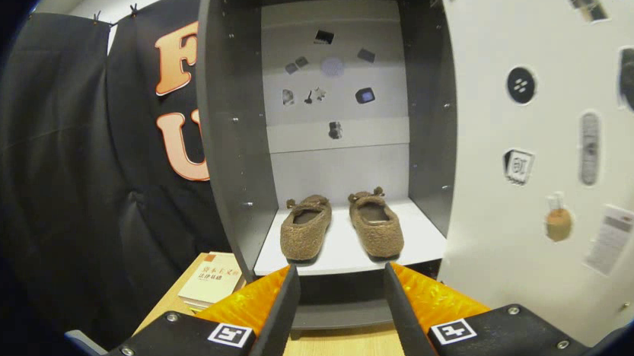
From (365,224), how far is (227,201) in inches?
8.51

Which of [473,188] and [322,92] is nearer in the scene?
[473,188]

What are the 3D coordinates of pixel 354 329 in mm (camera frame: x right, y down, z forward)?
(81, 438, 509)

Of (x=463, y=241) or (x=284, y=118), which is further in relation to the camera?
(x=284, y=118)

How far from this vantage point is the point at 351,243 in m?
0.442

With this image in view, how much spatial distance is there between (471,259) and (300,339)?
18.60 inches

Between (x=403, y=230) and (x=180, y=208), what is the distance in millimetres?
835

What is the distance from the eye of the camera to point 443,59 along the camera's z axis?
0.323 meters

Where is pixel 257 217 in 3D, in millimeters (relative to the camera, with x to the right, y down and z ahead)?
(-113, 87, 458)

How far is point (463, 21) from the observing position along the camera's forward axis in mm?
218

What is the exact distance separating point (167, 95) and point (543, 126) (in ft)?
3.320

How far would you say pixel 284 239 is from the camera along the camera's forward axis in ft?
1.205

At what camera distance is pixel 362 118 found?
0.573 meters

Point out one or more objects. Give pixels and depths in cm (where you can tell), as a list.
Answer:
- smooth white door (529, 246)
- cabinet (240, 108): 40.5 cm
- matt white shelf (342, 254): 40.8 cm

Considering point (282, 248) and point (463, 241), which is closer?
point (463, 241)

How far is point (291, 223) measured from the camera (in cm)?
40.2

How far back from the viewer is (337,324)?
0.433 metres

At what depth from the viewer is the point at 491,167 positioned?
0.230 metres
